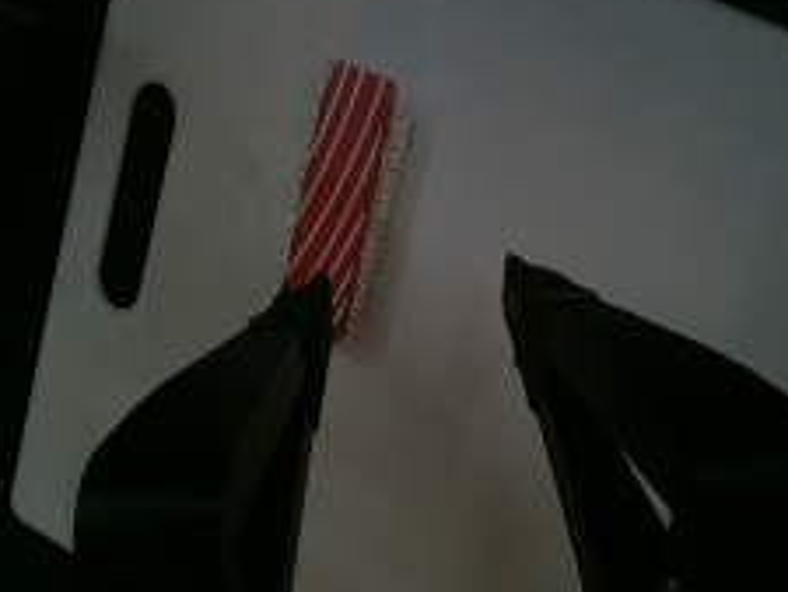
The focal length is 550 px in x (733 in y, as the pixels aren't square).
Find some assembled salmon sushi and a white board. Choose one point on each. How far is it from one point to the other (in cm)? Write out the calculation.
Assembled salmon sushi: at (355, 187), depth ≈ 19.9 cm
White board: at (607, 96), depth ≈ 21.2 cm
Difference in the image plane ≈ 10.0 cm
Depth difference = 21.2 − 19.9 = 1.3 cm
Straight-line distance = √(difference in the image plane² + depth difference²) = √(10.0² + 1.3²) = 10.1 cm
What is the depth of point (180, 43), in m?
0.237
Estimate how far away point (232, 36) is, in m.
0.233
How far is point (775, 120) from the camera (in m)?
0.203
